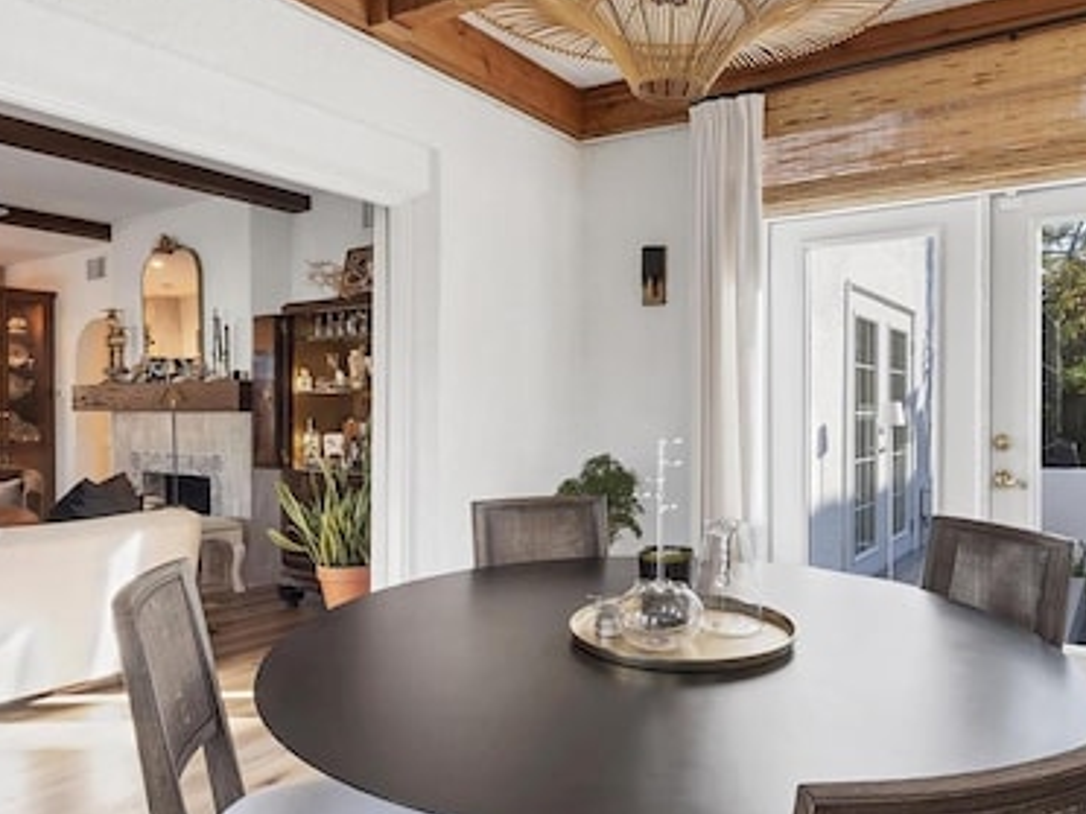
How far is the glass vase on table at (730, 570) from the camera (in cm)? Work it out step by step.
Edge pixels: (727, 519), (727, 610)
Real size ≈ 19.8 cm
Size in pixels = 610 - 519 = 91 px
Focal length ≈ 880 px
Distance = focal length * real size / size in pixels = 880 * 19.8 / 91 = 191.5 cm
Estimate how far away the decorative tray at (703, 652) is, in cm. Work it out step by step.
Edge pixels: (570, 635), (795, 635)
Real size ≈ 39.2 cm
Size in pixels = 795 - 570 = 225 px
Distance = focal length * real size / size in pixels = 880 * 39.2 / 225 = 153.3 cm
